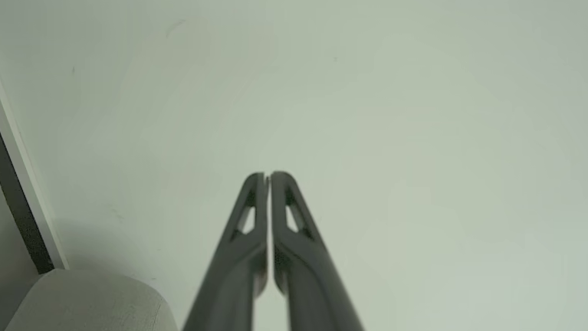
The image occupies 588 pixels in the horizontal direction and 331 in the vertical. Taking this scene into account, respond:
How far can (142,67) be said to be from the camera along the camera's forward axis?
566mm

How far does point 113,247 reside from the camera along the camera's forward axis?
770 millimetres

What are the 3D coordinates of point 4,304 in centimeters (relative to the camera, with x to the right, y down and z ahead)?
(-48.9, 23.8, 58.5)

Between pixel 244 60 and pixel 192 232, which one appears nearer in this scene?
pixel 244 60

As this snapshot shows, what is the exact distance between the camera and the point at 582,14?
571 mm

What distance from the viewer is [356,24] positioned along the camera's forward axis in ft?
1.839

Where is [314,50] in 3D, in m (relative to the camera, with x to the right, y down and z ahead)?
(0.031, -0.177, 0.577)

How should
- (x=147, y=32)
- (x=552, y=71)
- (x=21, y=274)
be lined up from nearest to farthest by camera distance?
1. (x=147, y=32)
2. (x=552, y=71)
3. (x=21, y=274)

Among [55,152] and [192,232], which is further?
[192,232]

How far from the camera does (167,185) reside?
2.266ft

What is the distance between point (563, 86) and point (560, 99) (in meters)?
0.022

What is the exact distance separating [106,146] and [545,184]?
2.662 feet

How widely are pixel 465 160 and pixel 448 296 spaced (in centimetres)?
36.9

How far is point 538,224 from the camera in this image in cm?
78.6

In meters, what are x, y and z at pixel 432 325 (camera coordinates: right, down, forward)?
(0.338, 0.392, 0.955)

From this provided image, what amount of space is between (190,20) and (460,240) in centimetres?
67.6

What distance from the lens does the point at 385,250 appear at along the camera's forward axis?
0.817m

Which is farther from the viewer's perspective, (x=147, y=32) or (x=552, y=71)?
(x=552, y=71)

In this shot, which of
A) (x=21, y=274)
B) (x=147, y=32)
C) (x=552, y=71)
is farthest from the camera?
(x=21, y=274)

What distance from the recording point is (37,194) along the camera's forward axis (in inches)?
26.46

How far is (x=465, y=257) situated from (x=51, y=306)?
2.637 feet

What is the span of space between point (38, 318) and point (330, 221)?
0.537 meters

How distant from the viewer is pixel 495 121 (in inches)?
26.07
